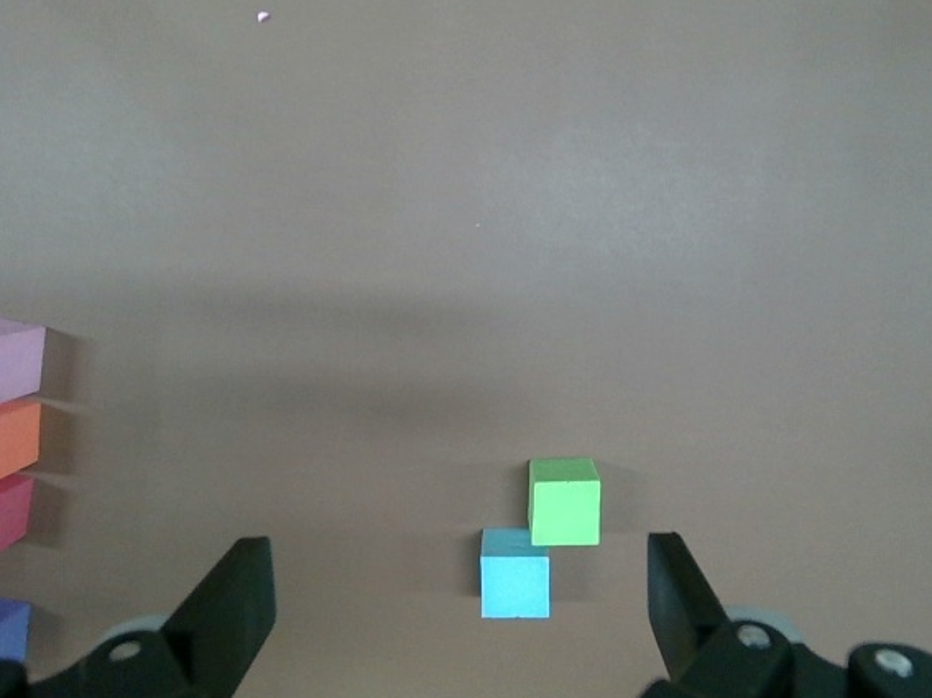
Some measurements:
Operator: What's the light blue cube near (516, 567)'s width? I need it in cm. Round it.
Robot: 6 centimetres.
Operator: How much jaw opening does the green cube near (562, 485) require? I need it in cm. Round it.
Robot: 6 centimetres.
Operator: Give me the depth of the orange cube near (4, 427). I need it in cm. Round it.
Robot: 56 centimetres.
